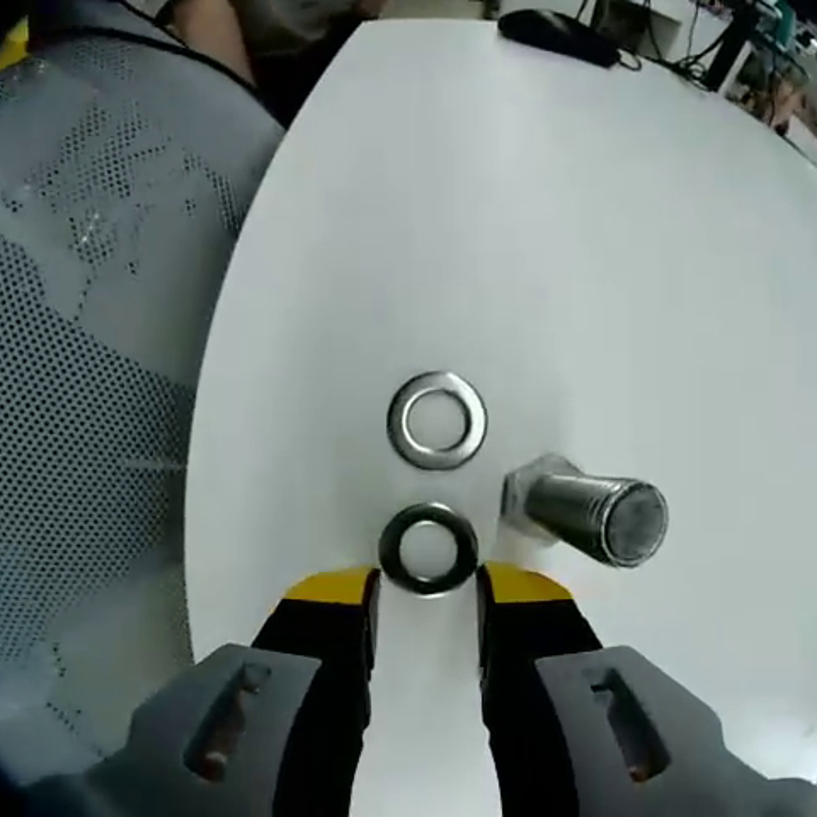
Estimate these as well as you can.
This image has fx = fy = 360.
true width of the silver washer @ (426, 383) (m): 0.036
